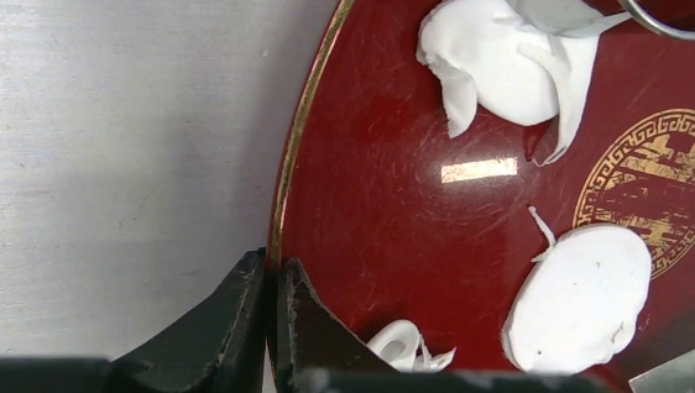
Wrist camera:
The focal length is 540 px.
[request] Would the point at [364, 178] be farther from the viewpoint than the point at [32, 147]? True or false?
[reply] true
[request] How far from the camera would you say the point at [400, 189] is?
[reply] The depth of the point at [400, 189] is 163 mm.
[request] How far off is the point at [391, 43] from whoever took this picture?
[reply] Relative to the camera, the point at [391, 43] sits at a depth of 146 mm.
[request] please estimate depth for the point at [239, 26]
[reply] The point at [239, 26] is at a depth of 131 mm.
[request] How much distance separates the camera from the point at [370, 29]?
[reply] The point at [370, 29] lies at roughly 141 mm from the camera.
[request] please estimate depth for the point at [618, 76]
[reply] The camera sees the point at [618, 76] at a depth of 184 mm.
